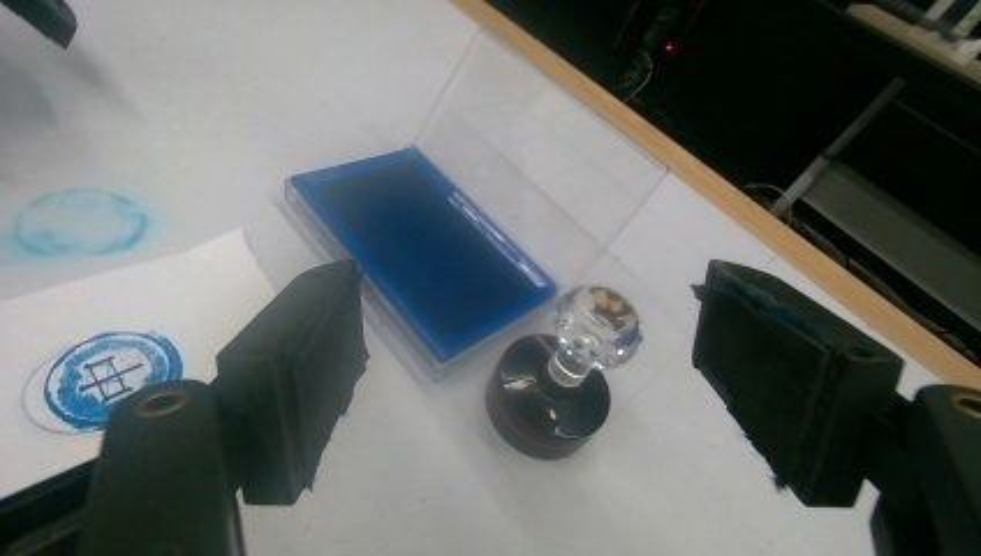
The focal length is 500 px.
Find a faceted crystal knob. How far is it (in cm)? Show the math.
Location: (598, 323)
Edges: (556, 332), (638, 344)
Size in the image = sqrt((638 - 556)**2 + (344 - 332)**2) = 83 px
True size ~ 3.0 cm
Distance = focal length * true size / size in the image = 500 * 3.0 / 83 = 18.1 cm
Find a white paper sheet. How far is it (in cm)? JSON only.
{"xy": [128, 330], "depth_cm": 20.2}
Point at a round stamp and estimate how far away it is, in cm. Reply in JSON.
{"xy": [121, 362], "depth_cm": 19.3}
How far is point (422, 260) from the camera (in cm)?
25.7
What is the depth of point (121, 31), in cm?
33.3
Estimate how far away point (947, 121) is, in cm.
121.4
